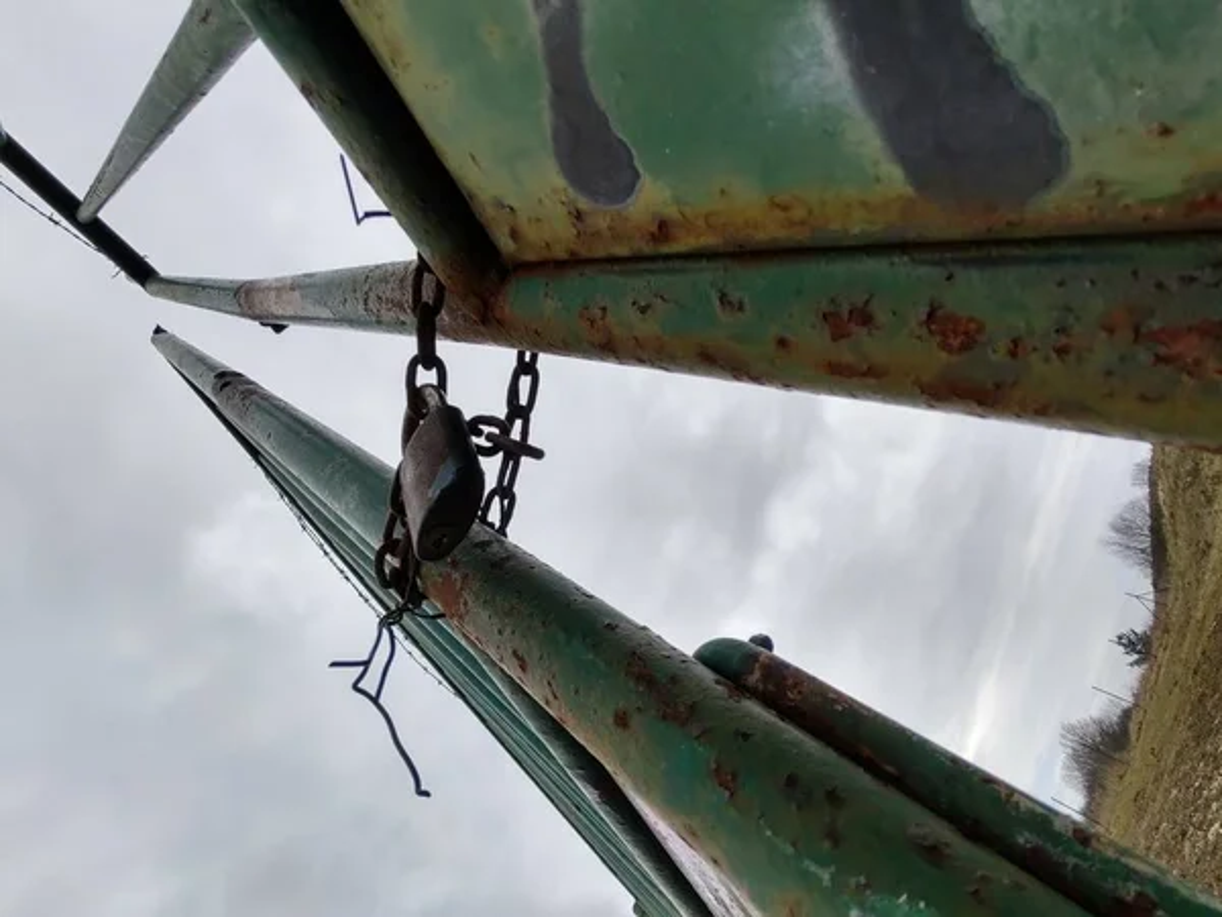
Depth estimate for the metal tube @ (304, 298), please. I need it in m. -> Looks like 1.301 m.
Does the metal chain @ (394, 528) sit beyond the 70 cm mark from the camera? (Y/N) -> Y
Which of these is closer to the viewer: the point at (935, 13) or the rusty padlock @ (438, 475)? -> The point at (935, 13) is closer.
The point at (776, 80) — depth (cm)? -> 60.3 cm or so.
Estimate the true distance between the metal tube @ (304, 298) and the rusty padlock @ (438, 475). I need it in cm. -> Somewhere around 47.0 cm.
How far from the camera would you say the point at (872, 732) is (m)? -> Around 0.772 m.
